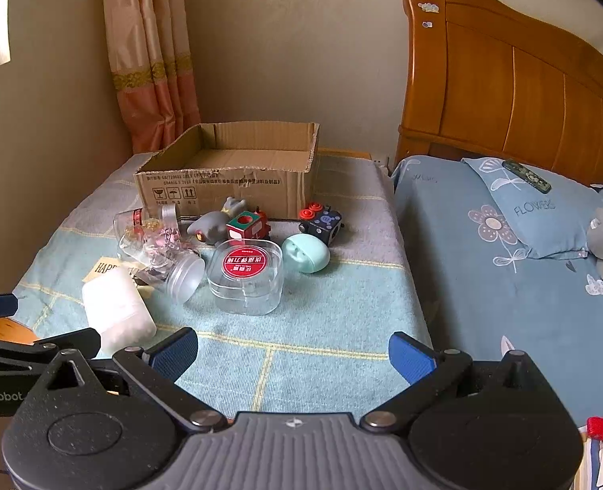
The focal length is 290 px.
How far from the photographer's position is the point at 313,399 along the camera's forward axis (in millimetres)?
225

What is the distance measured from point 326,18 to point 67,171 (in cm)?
93.0

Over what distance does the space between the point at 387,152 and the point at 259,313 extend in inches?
39.12

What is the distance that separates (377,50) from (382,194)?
708 mm

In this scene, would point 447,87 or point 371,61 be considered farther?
point 371,61

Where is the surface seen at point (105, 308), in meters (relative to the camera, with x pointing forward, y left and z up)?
(0.238, 0.189, -0.059)

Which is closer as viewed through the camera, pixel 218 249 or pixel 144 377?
pixel 144 377

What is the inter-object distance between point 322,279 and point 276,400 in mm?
150

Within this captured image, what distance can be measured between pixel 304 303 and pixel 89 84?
83.8 centimetres

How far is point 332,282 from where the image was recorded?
13.09 inches

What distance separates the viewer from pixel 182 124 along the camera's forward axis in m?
0.831

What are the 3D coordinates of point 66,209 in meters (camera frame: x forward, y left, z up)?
(0.607, 0.626, 0.107)

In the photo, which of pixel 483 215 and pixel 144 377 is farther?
pixel 483 215

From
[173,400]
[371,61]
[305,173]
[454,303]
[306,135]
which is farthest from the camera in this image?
[371,61]

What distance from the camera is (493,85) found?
0.711 meters

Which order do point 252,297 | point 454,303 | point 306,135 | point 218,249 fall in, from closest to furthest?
1. point 252,297
2. point 218,249
3. point 454,303
4. point 306,135

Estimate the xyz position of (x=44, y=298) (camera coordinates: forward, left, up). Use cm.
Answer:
(28.6, 34.7, -6.6)

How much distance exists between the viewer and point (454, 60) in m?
0.703

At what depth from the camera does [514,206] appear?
2.003ft

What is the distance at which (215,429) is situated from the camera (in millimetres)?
51

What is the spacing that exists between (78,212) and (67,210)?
11.21 inches

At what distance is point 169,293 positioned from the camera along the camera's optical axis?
288mm

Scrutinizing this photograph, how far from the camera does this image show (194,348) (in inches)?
4.79
